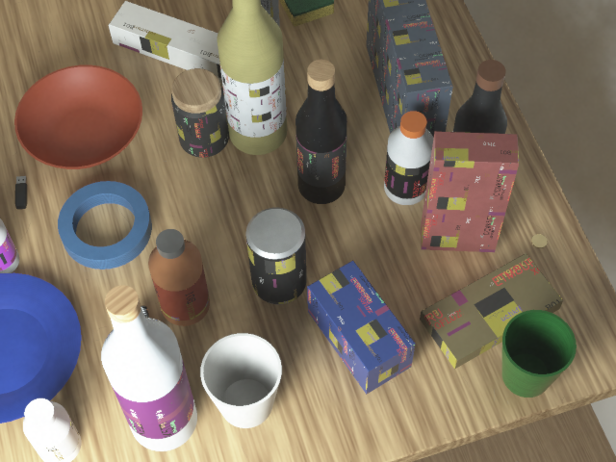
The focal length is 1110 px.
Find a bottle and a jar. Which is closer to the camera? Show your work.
Bottle: at (179, 278), depth ≈ 121.5 cm
Jar: at (199, 113), depth ≈ 134.6 cm
Compare the depths: 121.5 < 134.6
Closer: bottle
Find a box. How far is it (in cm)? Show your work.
Pixel: (487, 309)
Opposite edges: (435, 341), (545, 278)
Apparent span = √((545 - 435)² + (341 - 278)²) = 127 px
Physical span ≈ 15.3 cm
Distance from the camera = focal length × physical span / apparent span = 1110 × 15.3 / 127 = 133.7 cm
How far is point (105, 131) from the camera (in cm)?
144.7
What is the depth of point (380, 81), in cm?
144.8
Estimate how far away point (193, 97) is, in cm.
133.9
